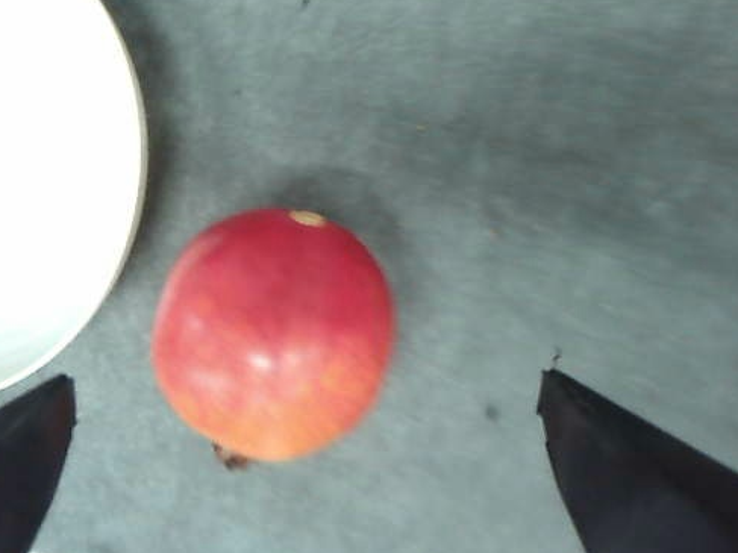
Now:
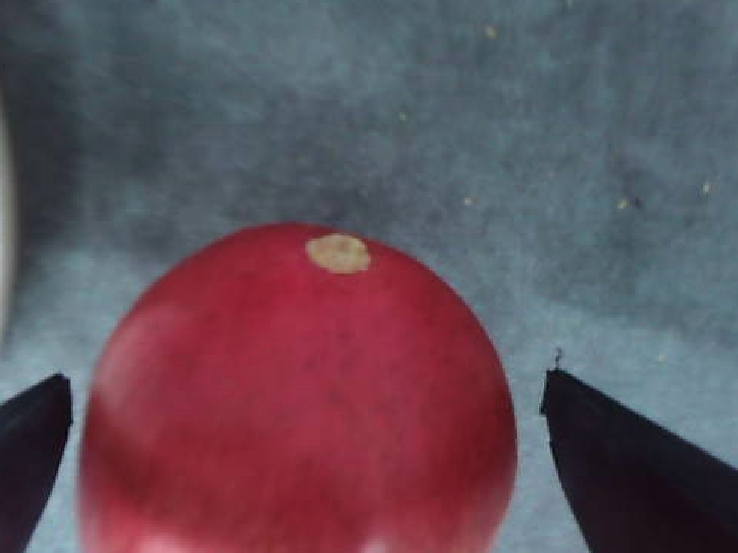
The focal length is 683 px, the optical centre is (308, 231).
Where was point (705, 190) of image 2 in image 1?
[538, 228]
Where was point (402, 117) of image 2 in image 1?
[369, 170]
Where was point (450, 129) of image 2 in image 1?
[396, 179]
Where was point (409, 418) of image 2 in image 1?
[322, 287]
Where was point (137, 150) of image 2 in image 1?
[217, 175]
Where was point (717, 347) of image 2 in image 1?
[545, 328]
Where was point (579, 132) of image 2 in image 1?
[468, 188]
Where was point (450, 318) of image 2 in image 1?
[361, 258]
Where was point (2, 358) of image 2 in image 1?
[114, 296]
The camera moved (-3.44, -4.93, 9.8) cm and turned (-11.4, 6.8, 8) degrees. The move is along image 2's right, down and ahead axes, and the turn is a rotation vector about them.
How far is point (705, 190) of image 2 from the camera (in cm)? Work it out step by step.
Same point in image 1: (538, 228)
Lens distortion: small
With the camera's turn undone = (538, 228) rotated by (11.4, -6.8, -8) degrees = (443, 66)
Shift in x = 443 - 705 = -262 px
Pixels from centre = 443 - 308 = 135 px
Depth = (focal length × move right - pixels from centre × move ahead) / shift = (683 × (-3.44) - 135 × 9.8) / (-262) = (-2349.52 - 1323) / (-262) = -3672.52 / (-262) = 14.0 cm
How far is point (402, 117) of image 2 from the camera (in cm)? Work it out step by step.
Same point in image 1: (369, 170)
Lens distortion: small
With the camera's turn undone = (369, 170) rotated by (11.4, -6.8, -8) degrees = (269, 27)
Shift in x = 269 - 402 = -133 px
Pixels from centre = 269 - 308 = -39 px
Depth = (focal length × move right - pixels from centre × move ahead) / shift = (683 × (-3.44) - (-39) × 9.8) / (-133) = (-2349.52 - (-382.2)) / (-133) = -1967.32 / (-133) = 14.8 cm
